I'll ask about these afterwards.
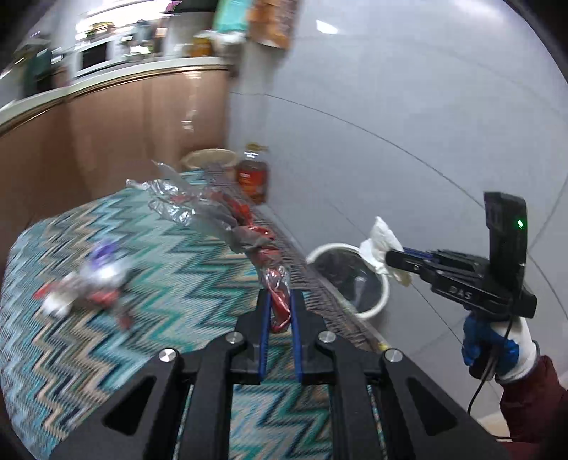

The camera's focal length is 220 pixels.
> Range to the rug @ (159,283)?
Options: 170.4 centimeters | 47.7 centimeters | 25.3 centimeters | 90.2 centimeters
25.3 centimeters
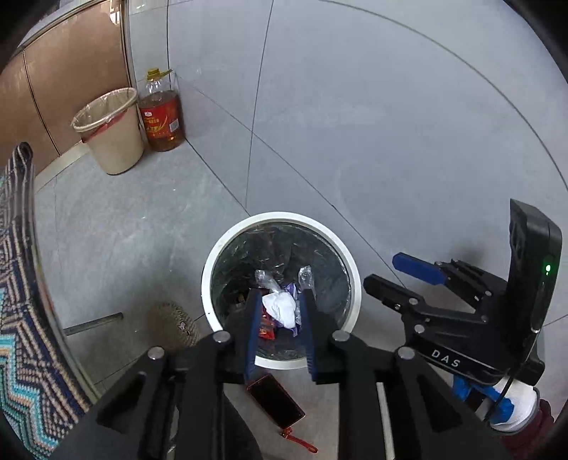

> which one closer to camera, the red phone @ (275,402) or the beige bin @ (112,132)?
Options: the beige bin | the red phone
the red phone
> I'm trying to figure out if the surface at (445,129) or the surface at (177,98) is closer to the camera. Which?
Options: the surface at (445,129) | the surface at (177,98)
the surface at (445,129)
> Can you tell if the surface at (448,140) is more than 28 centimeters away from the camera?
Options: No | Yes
No
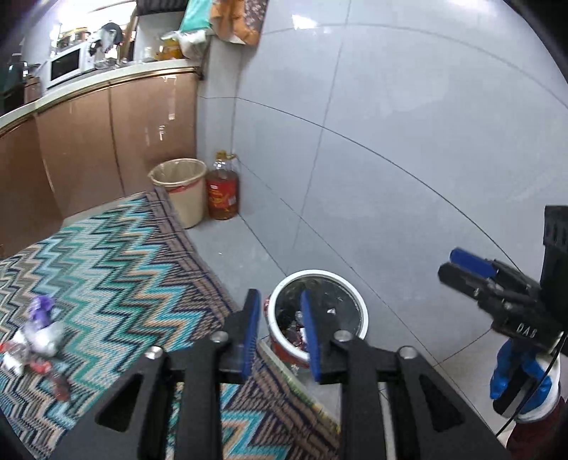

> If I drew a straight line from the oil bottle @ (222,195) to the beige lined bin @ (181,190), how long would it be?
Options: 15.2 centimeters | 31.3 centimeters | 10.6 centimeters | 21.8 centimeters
21.8 centimeters
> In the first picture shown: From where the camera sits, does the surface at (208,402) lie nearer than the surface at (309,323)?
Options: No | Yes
Yes
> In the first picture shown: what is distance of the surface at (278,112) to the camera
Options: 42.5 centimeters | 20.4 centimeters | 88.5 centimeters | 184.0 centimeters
88.5 centimeters
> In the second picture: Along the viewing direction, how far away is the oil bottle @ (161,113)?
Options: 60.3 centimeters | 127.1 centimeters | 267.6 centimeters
60.3 centimeters
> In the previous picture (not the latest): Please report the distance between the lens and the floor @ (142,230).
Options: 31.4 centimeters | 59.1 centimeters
59.1 centimeters
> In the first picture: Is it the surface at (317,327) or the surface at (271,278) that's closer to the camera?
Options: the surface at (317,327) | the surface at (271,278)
the surface at (317,327)
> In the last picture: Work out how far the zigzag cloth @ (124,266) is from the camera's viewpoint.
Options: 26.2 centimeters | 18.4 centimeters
26.2 centimeters
